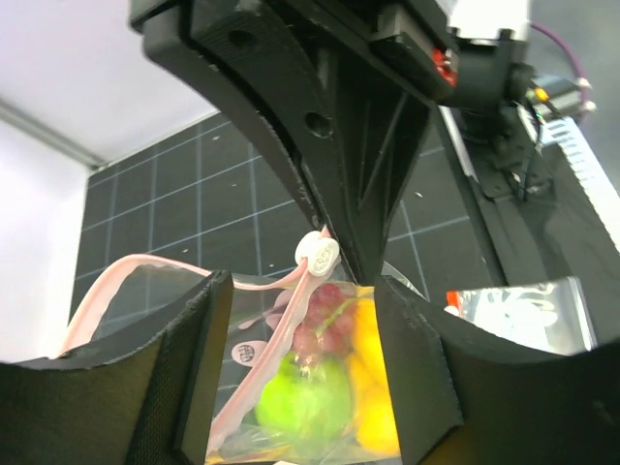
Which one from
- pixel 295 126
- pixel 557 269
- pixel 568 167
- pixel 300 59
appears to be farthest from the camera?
pixel 568 167

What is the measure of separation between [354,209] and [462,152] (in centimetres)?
38.9

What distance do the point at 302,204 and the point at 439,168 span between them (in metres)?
0.387

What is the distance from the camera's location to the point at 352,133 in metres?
0.136

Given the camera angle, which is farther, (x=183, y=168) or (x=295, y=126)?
(x=183, y=168)

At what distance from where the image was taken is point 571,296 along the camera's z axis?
36.7 cm

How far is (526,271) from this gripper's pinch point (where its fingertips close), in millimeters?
342

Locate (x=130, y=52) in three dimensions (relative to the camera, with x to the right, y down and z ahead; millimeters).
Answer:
(-312, -314, 651)

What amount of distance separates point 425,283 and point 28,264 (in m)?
0.681

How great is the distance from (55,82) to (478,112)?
714 mm

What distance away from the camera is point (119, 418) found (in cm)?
6.1

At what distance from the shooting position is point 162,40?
0.327 feet

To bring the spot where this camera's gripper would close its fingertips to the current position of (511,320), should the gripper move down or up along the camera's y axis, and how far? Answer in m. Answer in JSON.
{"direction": "down", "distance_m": 0.069}

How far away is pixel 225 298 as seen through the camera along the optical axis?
14.0 centimetres

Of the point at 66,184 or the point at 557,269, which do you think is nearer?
the point at 557,269

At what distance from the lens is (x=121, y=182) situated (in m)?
0.767

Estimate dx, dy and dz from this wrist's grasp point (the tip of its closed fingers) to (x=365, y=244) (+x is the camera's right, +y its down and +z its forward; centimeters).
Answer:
(2.5, -1.4, 0.3)

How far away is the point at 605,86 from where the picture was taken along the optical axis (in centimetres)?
43.3

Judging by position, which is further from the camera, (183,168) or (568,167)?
(183,168)

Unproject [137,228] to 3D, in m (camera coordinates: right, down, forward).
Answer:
(-0.319, -0.012, 0.696)

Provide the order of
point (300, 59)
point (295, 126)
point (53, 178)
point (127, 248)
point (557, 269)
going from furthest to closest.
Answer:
1. point (53, 178)
2. point (127, 248)
3. point (557, 269)
4. point (295, 126)
5. point (300, 59)

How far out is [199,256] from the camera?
60.6 centimetres

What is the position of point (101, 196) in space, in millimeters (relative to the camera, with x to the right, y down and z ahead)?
(-434, -80, 782)

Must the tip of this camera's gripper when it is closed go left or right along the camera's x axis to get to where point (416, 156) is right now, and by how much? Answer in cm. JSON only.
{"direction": "right", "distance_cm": 4.6}

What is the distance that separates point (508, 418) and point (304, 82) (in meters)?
0.086

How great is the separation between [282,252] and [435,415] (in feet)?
1.534

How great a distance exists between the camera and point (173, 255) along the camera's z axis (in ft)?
2.072
